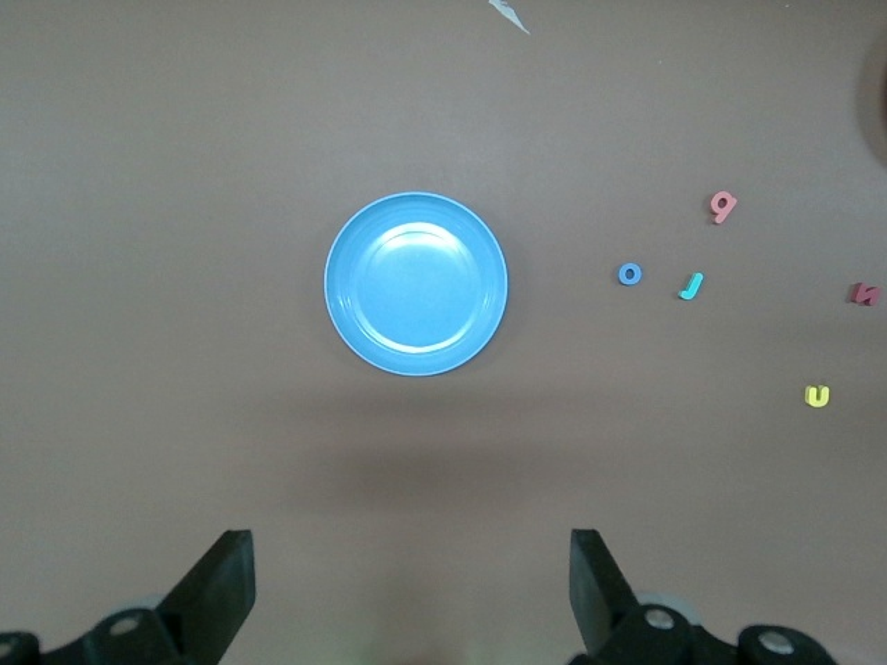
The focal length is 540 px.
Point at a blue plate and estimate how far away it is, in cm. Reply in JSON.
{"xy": [417, 276], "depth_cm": 59.3}
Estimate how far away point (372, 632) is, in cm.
65.6
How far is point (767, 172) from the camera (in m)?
0.59
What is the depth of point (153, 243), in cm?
58.9
